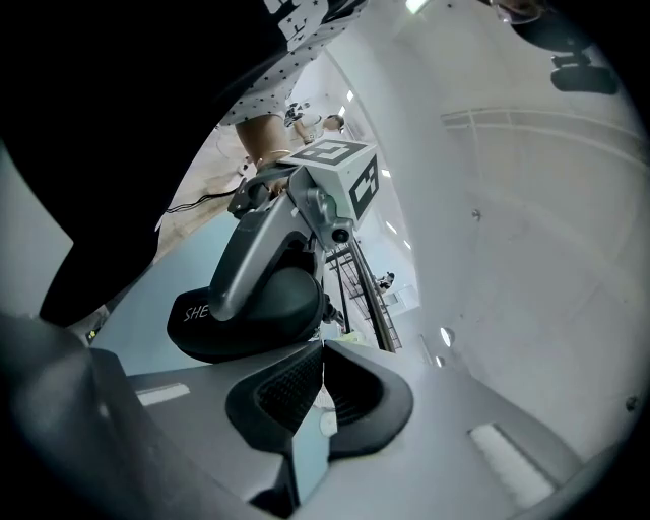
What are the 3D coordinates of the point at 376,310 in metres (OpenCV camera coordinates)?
(0.328, 0.296, 0.927)

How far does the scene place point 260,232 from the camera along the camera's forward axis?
107 mm

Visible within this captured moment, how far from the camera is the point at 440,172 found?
2271 millimetres

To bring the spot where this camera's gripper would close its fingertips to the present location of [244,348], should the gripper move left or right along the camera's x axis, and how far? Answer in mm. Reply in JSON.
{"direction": "left", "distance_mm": 54}

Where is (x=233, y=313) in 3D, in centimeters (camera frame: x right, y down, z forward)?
(-6.6, 3.6, 9.8)

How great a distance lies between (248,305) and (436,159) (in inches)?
141.16

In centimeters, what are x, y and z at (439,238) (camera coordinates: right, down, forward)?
(276.4, -62.1, 317.9)

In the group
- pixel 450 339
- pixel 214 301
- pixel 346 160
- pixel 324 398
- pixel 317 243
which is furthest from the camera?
pixel 450 339

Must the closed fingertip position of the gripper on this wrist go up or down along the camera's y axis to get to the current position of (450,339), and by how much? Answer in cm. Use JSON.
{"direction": "down", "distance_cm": 179.9}

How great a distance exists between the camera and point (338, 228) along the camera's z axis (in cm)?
15.0

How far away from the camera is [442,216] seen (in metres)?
2.829

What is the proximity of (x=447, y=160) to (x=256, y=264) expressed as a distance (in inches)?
139.62

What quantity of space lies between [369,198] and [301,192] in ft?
0.247

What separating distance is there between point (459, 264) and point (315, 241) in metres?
4.355

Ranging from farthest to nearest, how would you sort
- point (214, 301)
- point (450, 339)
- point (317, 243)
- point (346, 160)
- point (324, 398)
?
point (450, 339) → point (324, 398) → point (317, 243) → point (346, 160) → point (214, 301)

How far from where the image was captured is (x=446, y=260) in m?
3.310

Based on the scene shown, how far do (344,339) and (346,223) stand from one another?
20.35 inches

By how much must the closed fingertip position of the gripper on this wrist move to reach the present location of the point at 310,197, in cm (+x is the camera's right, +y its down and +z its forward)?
(-0.6, -11.2, 2.3)

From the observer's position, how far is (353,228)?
156mm

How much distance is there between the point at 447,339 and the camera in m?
2.967

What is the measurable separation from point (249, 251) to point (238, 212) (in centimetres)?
8.1

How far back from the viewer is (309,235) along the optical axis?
0.147 metres

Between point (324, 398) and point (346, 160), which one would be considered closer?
point (346, 160)

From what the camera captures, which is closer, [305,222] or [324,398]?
[305,222]

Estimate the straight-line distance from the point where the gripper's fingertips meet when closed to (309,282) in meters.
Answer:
0.042

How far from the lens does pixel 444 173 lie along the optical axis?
223.0 centimetres

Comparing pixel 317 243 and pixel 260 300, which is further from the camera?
pixel 317 243
